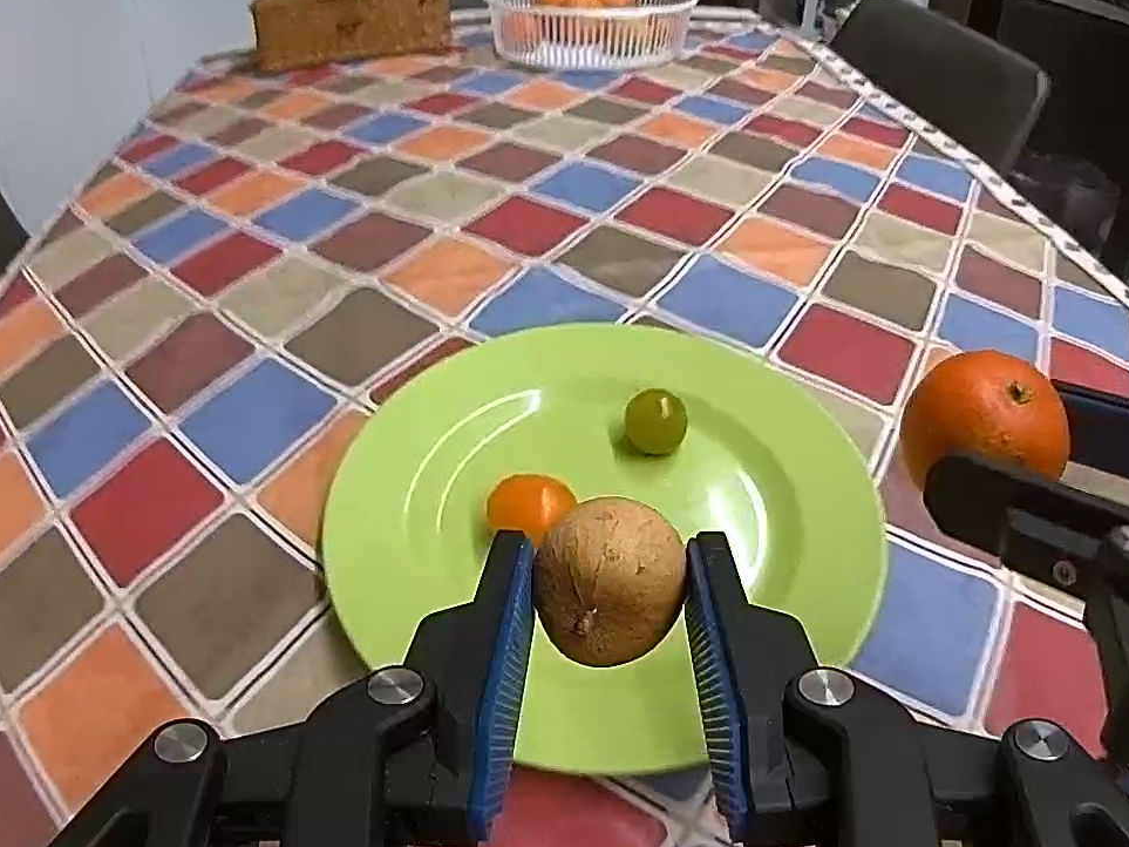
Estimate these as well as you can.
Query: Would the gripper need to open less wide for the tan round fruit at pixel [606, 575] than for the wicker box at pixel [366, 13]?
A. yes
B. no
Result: A.
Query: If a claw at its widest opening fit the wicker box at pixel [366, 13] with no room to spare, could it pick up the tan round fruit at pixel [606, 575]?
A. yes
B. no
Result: A.
